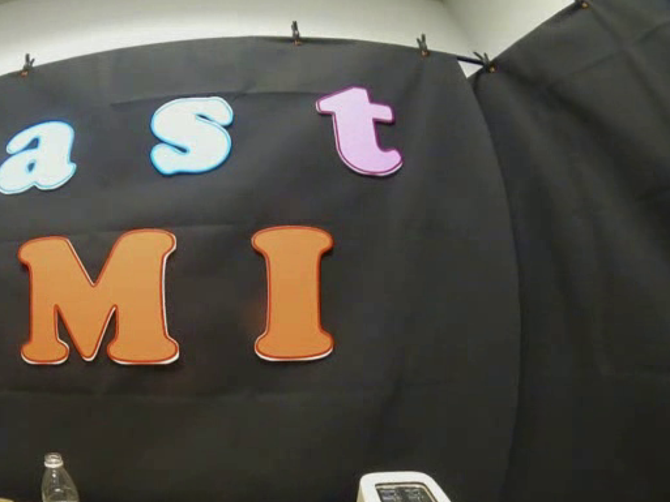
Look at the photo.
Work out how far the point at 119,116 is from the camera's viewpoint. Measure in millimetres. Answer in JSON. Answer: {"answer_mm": 850}
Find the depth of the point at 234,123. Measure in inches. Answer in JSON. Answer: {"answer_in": 35.7}
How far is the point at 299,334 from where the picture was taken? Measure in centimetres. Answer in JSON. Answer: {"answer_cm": 81.0}
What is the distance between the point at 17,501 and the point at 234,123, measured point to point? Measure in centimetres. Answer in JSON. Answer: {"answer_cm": 112.8}
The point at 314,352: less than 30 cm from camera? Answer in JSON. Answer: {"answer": false}
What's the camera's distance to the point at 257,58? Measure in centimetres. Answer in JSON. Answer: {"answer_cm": 97.8}
